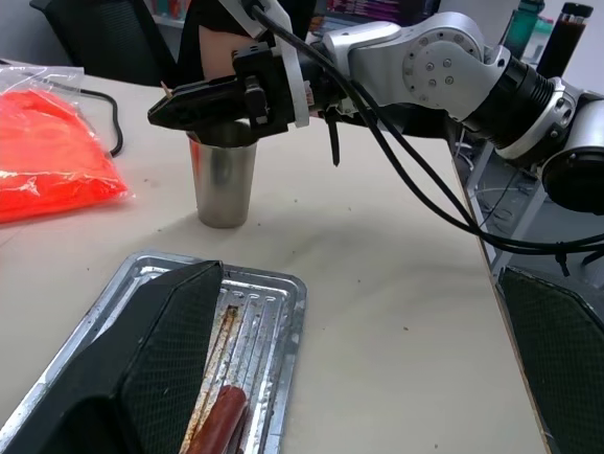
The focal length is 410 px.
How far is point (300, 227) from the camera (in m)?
0.39
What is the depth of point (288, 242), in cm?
37.1
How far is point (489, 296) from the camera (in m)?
0.35
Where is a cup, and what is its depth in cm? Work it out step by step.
Pixel: (222, 183)
Opposite edges: (194, 179), (252, 172)
Apparent size = √((252 - 194)² + (179 - 172)²) = 58 px
Actual size ≈ 4.9 cm
Depth = focal length × actual size / apparent size = 410 × 4.9 / 58 = 34.6 cm
